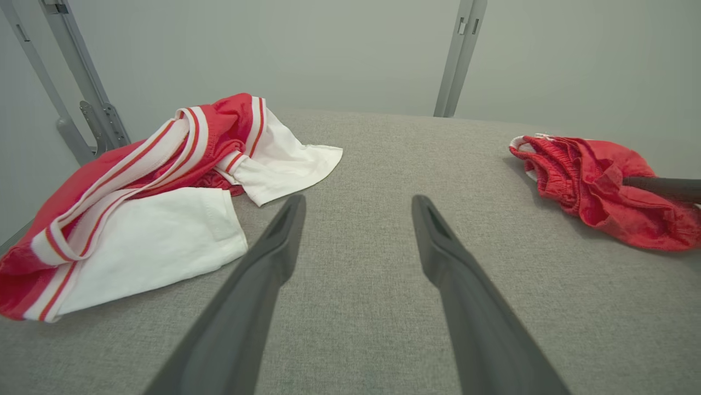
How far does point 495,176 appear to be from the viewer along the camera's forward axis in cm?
32.1

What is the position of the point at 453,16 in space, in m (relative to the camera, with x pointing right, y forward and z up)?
(0.253, 0.645, 0.422)

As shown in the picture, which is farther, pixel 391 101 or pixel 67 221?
pixel 391 101

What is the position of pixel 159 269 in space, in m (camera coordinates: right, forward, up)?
(-0.140, 0.191, -0.059)

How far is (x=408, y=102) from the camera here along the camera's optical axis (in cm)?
77.5

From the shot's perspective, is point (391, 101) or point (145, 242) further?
point (391, 101)

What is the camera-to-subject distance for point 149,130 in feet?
2.744

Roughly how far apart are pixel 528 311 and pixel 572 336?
1.28 inches

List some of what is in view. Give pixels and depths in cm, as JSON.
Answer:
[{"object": "shorts", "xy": [591, 180], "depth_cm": 24.8}]

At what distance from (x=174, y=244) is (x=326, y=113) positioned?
33.0 cm

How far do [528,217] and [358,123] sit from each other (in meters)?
0.270

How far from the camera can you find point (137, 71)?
725 mm

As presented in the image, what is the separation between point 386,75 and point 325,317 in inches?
26.87

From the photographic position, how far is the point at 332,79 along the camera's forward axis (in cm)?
73.9

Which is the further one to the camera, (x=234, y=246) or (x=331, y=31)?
(x=331, y=31)

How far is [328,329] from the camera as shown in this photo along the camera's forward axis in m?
0.185

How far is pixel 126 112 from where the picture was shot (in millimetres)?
798

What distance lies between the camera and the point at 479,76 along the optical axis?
0.738 meters
